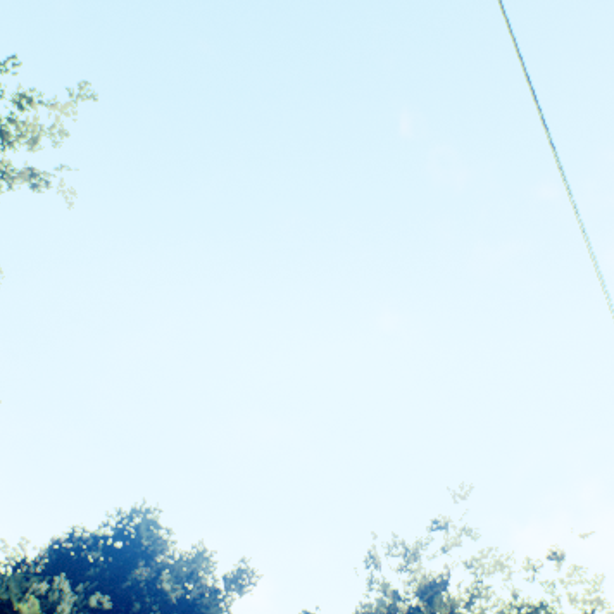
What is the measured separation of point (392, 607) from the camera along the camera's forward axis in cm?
3529

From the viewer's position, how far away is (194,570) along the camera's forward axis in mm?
58804

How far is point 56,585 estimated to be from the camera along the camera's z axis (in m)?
48.3

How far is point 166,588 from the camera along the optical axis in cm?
5265

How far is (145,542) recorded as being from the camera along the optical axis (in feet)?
188

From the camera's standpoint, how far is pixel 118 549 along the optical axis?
55.2 m

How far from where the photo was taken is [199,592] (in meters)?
54.7
